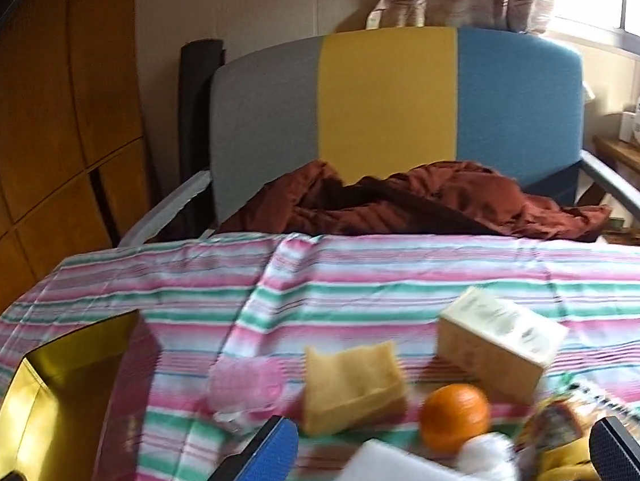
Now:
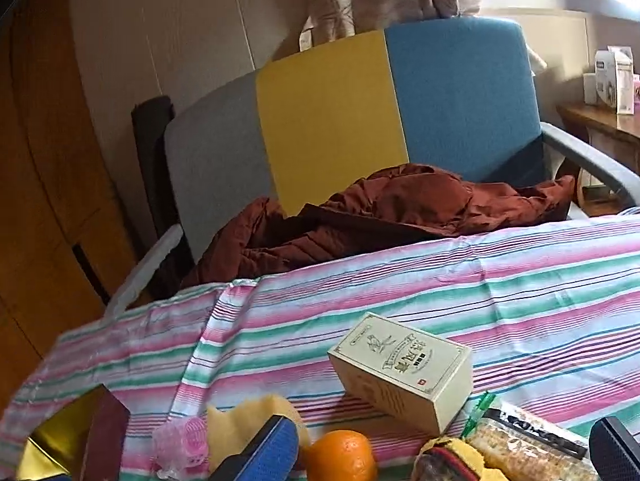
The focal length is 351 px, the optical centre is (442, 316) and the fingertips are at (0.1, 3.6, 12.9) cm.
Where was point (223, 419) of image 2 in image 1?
[326, 362]
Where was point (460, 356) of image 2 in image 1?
[559, 336]
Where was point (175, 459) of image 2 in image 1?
[244, 400]
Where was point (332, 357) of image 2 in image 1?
[440, 320]
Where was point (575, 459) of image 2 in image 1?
out of view
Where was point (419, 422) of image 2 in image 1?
[514, 388]
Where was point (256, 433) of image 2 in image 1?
[371, 378]
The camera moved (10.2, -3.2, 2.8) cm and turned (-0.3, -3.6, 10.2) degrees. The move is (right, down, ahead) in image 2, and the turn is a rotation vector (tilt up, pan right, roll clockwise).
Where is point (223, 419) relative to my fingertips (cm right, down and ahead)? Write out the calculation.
Match in image 1: (326, 362)
Lens distortion: too large to triangulate
Estimated depth ≈ 21.3 cm
Right of the camera ≈ -16.1 cm
Down from the camera ≈ 7.6 cm
Offset = (right, down, depth) - fingertips = (-16.1, 7.6, 21.3) - (0.1, 3.6, 12.9) = (-16.2, 4.0, 8.4) cm
If I closed now, would that point be between the fingertips? no
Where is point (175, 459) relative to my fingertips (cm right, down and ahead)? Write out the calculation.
Match in image 1: (244, 400)
Lens distortion: too large to triangulate
Estimated depth ≈ 21.5 cm
Right of the camera ≈ -22.8 cm
Down from the camera ≈ 12.2 cm
Offset = (right, down, depth) - fingertips = (-22.8, 12.2, 21.5) - (0.1, 3.6, 12.9) = (-22.9, 8.6, 8.6) cm
If I closed now, would that point be between the fingertips? no
